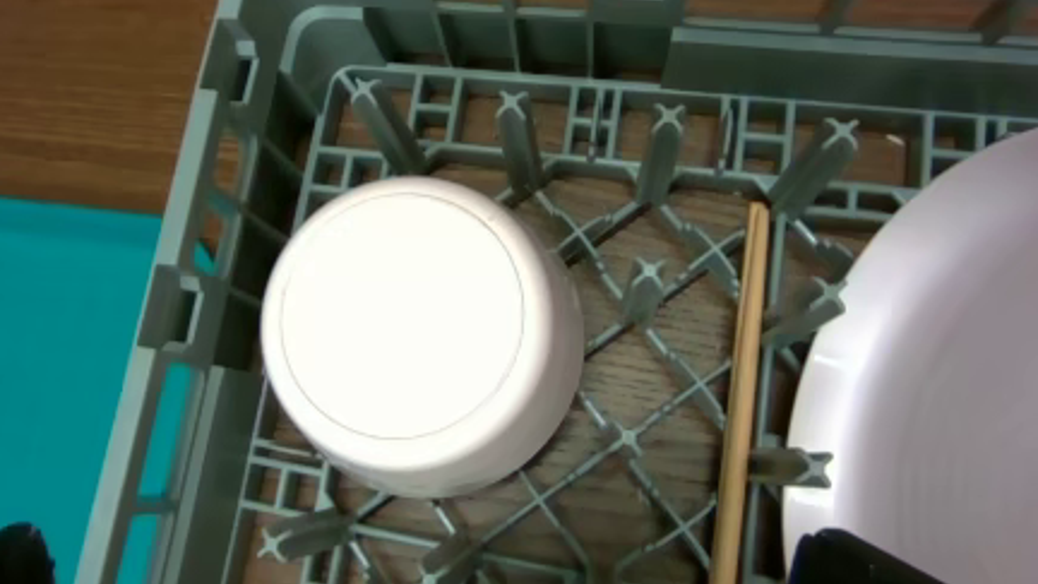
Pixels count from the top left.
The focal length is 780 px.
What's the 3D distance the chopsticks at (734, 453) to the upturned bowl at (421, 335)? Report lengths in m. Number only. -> 0.126
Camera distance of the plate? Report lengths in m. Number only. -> 0.217
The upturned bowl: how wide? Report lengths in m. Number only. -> 0.111
